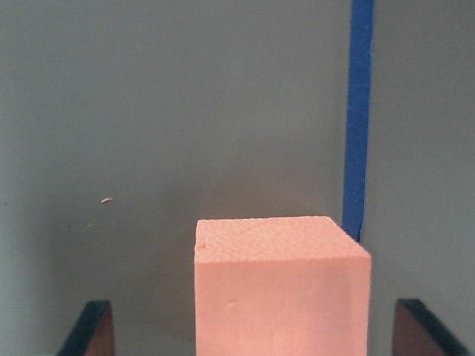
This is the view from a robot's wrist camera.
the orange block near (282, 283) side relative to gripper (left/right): right
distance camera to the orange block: 16 cm
